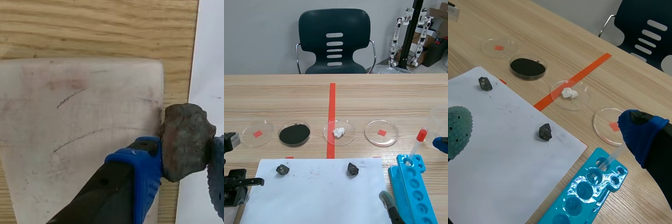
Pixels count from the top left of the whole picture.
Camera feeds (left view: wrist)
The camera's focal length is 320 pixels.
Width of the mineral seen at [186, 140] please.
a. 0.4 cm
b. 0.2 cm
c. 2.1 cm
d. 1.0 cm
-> c.
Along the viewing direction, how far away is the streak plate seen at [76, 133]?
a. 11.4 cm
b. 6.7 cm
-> a.
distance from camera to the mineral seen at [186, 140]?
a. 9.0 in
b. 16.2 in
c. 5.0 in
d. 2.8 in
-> c.
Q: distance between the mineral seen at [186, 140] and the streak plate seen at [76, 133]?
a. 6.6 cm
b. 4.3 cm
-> b.
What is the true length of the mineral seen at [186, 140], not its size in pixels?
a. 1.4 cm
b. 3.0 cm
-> b.
